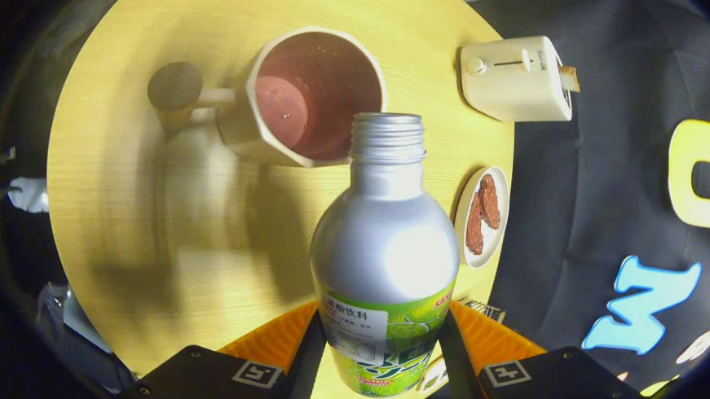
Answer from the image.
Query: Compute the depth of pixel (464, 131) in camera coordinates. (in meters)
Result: 0.41
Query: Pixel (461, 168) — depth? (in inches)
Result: 16
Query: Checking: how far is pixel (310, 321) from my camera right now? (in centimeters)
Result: 12
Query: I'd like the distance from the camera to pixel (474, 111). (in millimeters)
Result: 416
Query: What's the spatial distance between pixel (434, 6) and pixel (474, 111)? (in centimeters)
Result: 24
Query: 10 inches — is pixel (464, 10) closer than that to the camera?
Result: No.
